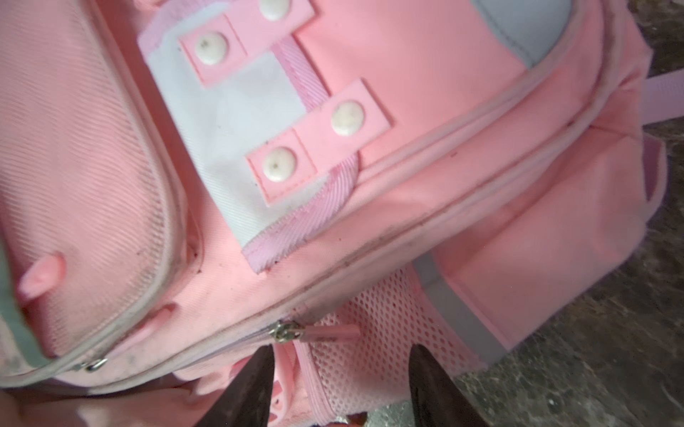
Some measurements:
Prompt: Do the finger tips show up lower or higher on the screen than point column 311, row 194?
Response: Lower

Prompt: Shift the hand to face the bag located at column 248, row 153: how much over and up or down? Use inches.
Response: Left by 1.3 inches, up by 2.7 inches

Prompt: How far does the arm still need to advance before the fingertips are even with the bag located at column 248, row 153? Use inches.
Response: 1.2 inches

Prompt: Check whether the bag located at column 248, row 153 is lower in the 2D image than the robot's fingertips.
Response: No

